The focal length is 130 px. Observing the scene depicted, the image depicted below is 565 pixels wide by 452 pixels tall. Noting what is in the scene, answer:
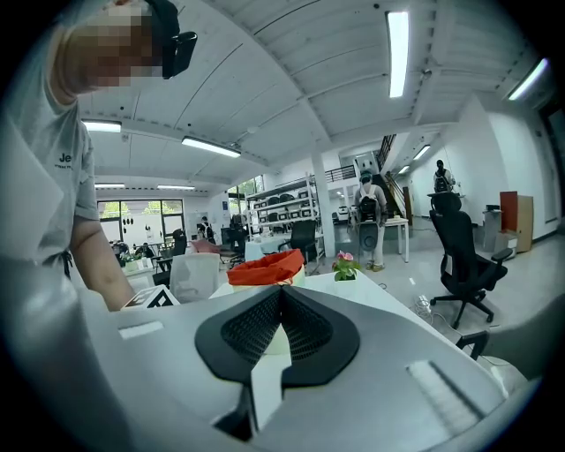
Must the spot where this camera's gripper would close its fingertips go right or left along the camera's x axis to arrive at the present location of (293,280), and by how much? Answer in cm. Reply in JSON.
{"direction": "right", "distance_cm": 2.7}

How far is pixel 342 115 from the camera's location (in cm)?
208.0

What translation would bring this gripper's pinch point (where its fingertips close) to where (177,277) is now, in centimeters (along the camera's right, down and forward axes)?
(-75.5, 35.7, 66.6)

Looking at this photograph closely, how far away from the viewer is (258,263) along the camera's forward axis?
0.385 m

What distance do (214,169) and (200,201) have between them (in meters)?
2.135

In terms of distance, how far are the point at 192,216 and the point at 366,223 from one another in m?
5.911

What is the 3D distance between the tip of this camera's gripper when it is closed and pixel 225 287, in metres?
0.659

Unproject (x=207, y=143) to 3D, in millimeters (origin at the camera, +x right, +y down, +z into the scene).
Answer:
(-1331, -1367, 1973)

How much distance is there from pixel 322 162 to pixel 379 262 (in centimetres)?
252.3

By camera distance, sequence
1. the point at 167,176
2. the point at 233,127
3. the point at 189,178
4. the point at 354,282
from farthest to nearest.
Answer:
1. the point at 189,178
2. the point at 167,176
3. the point at 233,127
4. the point at 354,282

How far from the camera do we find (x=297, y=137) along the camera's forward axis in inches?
111.61

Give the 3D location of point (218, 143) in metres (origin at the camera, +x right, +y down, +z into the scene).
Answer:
(-1.413, -1.689, 2.498)

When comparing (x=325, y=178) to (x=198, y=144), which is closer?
(x=198, y=144)

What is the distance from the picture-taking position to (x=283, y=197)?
10.821 ft

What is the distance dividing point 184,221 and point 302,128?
550.9 centimetres

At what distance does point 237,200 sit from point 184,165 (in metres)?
2.936

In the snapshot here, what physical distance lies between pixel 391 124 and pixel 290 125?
225.8cm

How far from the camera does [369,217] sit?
1915 millimetres

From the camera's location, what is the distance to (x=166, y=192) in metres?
4.328

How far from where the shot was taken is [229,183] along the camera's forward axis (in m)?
4.719

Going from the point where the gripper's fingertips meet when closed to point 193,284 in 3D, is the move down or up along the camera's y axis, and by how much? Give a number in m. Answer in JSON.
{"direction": "down", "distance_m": 0.372}

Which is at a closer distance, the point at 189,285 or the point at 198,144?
the point at 189,285

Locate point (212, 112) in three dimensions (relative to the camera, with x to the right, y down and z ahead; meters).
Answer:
(-1.143, -1.744, 1.639)

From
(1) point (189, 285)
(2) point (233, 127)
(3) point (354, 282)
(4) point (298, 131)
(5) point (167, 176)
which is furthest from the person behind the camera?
(5) point (167, 176)

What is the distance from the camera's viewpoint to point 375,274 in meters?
1.832

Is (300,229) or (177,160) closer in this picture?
(300,229)

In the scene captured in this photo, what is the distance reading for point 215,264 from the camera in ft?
2.525
